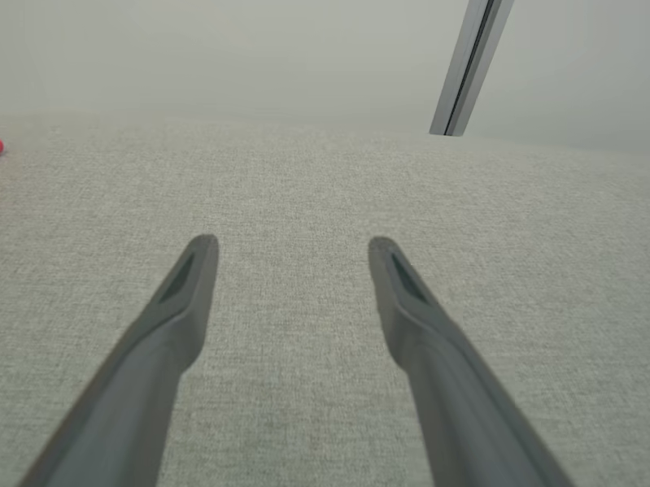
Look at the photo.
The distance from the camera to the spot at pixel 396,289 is 86 mm.
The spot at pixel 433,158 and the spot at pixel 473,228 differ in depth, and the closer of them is the spot at pixel 473,228.
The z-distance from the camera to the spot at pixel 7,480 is 129 mm.
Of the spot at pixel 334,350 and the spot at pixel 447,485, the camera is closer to the spot at pixel 447,485.
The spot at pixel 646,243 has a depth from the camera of 270 mm.
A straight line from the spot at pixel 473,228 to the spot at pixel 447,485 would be 223 mm long.
